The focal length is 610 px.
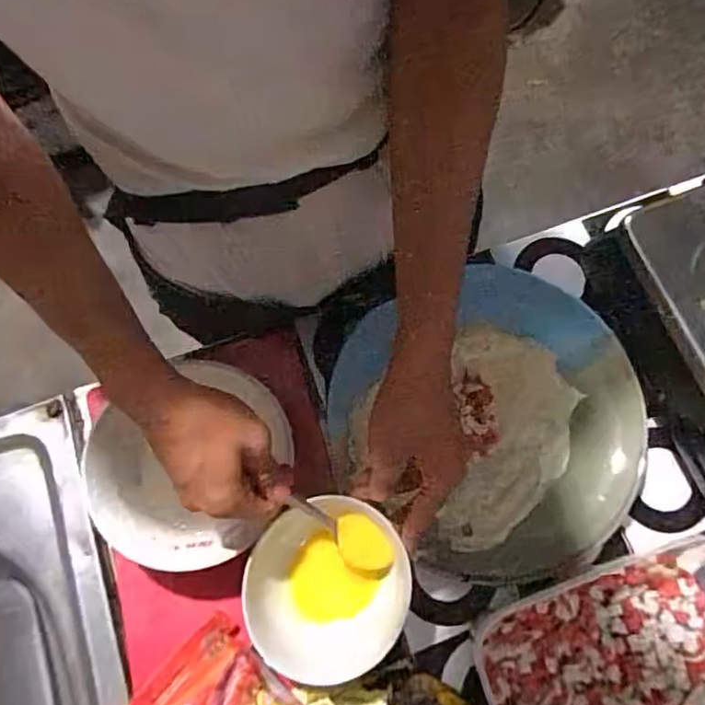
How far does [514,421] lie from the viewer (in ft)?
1.693

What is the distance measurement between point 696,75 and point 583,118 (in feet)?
1.000

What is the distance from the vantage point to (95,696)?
45.9 centimetres

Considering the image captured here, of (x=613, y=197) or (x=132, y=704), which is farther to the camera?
(x=613, y=197)

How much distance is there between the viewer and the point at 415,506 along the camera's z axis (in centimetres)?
42.4

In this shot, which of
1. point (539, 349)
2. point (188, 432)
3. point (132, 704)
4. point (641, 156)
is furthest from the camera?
point (641, 156)

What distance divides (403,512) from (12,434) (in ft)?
1.100

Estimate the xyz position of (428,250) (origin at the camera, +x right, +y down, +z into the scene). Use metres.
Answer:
(0.051, -0.069, 0.401)

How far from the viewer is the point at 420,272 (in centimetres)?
40.3

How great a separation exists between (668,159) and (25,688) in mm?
1673

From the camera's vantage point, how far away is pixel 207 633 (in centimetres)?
46.8

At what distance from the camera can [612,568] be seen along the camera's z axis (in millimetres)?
461

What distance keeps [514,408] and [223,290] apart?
0.262m

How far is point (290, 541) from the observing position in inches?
19.06

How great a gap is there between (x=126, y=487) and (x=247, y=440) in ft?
0.500

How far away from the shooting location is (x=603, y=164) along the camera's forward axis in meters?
1.599

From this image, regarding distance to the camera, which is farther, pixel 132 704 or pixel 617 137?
pixel 617 137

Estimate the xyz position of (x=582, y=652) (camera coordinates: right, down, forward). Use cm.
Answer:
(16.8, 21.7, 44.8)

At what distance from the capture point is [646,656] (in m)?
0.442

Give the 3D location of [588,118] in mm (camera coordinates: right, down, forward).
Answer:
(653, -648, 1612)

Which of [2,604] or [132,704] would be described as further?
[2,604]

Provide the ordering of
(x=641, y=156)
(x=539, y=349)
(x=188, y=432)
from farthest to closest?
(x=641, y=156) → (x=539, y=349) → (x=188, y=432)

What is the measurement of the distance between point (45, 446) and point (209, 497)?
212 millimetres
